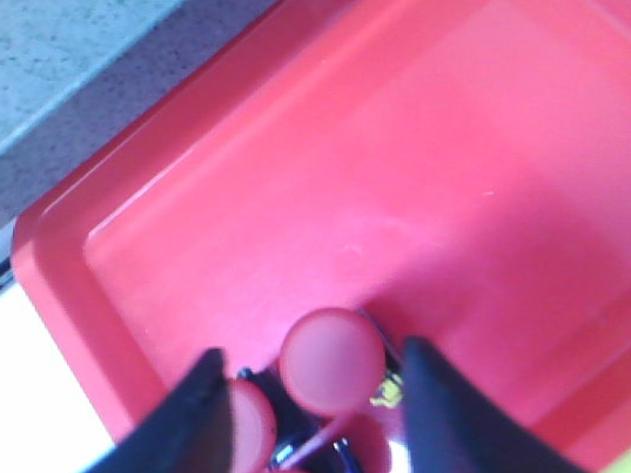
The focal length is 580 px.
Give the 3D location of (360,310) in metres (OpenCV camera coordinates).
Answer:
(0.022, 0.036, 0.281)

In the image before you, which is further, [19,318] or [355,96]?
[19,318]

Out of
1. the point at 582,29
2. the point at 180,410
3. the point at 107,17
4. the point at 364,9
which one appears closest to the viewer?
the point at 180,410

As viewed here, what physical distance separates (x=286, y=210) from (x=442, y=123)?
90mm

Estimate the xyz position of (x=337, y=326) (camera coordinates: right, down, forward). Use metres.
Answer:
(0.008, 0.032, 0.206)

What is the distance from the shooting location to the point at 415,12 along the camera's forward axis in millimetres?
304

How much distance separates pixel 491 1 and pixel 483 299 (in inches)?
5.98

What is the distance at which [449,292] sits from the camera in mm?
273

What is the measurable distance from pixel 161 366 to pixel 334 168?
0.445 feet

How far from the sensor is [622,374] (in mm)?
241

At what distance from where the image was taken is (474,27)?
0.970 feet

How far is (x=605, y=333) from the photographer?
25.5cm

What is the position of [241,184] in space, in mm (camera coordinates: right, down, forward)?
(-40, -28, 308)

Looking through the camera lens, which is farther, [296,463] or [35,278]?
[35,278]

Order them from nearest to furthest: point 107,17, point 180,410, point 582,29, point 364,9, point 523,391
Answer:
point 180,410
point 107,17
point 523,391
point 582,29
point 364,9

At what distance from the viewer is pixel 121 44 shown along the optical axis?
230 mm

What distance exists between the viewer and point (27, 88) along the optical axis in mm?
235

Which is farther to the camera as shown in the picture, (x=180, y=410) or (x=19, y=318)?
(x=19, y=318)

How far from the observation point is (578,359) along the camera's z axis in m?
0.256

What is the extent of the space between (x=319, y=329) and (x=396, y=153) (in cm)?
12.0

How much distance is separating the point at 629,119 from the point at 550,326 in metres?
0.103

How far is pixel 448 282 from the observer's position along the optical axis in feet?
0.899

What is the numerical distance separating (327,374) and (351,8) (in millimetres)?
201
